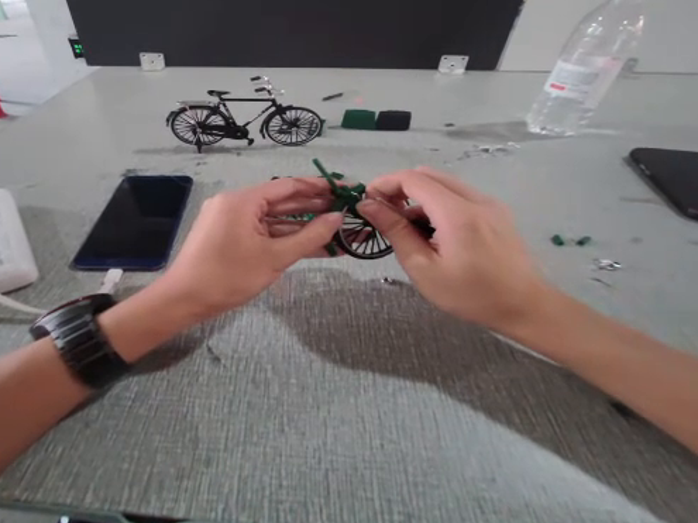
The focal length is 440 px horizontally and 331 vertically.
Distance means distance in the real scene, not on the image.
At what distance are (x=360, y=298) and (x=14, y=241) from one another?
0.878 feet

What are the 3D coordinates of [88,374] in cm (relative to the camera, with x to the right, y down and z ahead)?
(-13.0, 7.5, 22.4)

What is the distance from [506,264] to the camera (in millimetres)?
261

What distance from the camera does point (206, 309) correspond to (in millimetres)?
241

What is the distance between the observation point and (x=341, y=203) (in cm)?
28.1

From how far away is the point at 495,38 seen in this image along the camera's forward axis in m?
0.74

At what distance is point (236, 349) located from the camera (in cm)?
29.9

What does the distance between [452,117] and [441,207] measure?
1.420ft

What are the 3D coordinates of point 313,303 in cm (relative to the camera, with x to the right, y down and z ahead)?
(-2.7, 3.8, 33.2)

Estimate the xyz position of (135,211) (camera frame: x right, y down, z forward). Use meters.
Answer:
(-0.194, -0.056, 0.374)

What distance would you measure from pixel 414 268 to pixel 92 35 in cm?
81.7

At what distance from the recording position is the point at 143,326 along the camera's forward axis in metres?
0.23

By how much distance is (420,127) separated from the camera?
1.880 ft

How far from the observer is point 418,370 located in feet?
1.01

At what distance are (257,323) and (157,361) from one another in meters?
0.07

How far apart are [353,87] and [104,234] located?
1.767 feet

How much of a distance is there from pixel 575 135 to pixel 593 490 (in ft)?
1.67

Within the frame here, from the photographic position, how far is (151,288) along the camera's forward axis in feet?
0.77
